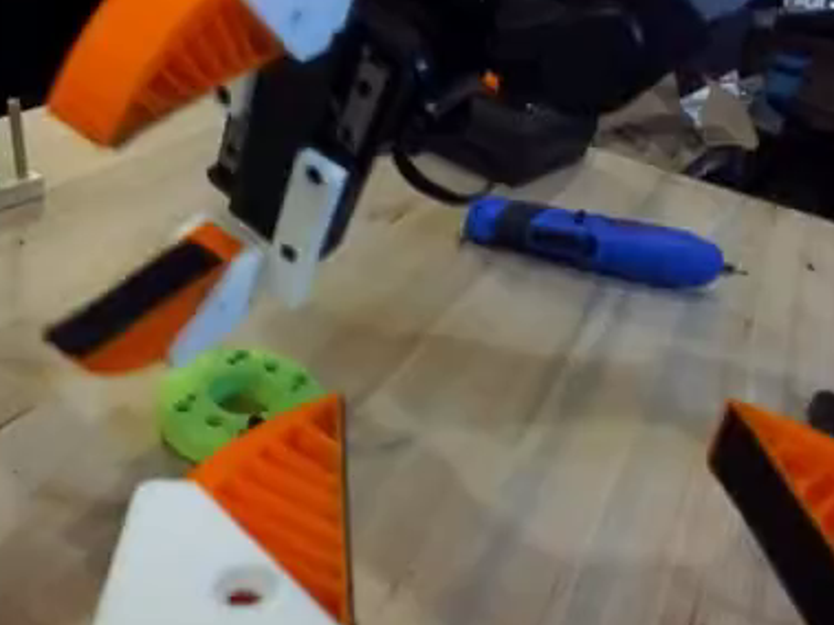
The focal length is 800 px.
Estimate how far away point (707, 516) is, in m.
0.432
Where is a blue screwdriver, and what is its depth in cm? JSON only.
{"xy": [659, 256], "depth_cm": 62.5}
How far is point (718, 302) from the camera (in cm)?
64.6
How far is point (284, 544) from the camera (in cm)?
11.6
